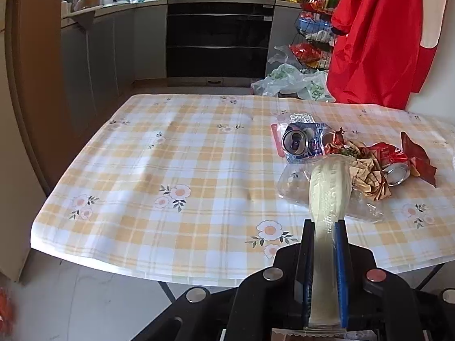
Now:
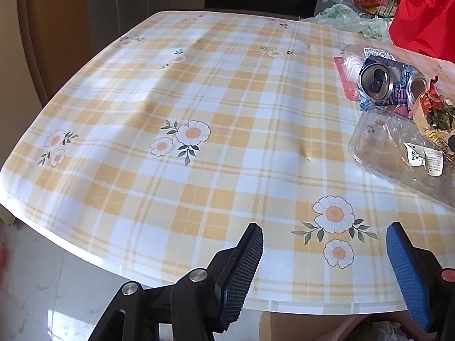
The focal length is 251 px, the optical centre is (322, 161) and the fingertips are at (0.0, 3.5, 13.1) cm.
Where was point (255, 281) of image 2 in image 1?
[225, 269]
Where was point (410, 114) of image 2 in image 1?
[323, 159]
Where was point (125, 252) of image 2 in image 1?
[148, 263]
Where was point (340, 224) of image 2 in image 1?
[274, 235]
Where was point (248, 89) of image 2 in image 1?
[211, 159]
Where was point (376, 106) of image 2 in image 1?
[298, 158]
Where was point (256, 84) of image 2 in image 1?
[216, 155]
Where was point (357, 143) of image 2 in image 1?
[284, 186]
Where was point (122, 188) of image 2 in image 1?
[140, 228]
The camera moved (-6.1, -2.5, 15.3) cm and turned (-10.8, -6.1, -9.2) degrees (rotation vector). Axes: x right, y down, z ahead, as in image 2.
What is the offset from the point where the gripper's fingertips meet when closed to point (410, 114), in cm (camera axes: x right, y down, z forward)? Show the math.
Same point in image 1: (323, 159)
Lens distortion: too large to triangulate
Depth ~ 33.4 cm
Right of the camera ~ 12.3 cm
Down from the camera ~ -6.7 cm
From the fingertips = (right, down, depth) - fingertips = (12.3, -6.7, 33.4) - (0.0, 3.5, 13.1) = (12.3, -10.2, 20.3) cm
Is that point where the fingertips would close? no
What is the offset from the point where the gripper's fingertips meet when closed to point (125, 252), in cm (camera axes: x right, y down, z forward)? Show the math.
Same point in image 1: (148, 263)
Lens distortion: significant, but it mostly cancels in the depth
With the camera's turn undone = (148, 263) rotated by (10.8, 6.1, 9.2) degrees = (183, 183)
Disparity in y = 183 - 252 = -69 px
Pixels from centre = 183 - 161 = 22 px
Depth = (focal length * move down - pixels from centre * move ahead) / disparity = (251 * (-2.5) - 22 * 15.3) / (-69) = (-627.5 - 336.6) / (-69) = -964.1 / (-69) = 14.0 cm
Right of the camera ~ -15.3 cm
Down from the camera ~ 7.1 cm
From the fingertips = (right, down, depth) - fingertips = (-15.3, 7.1, 14.0) - (0.0, 3.5, 13.1) = (-15.3, 3.6, 0.9) cm
Is that point where the fingertips would close? no
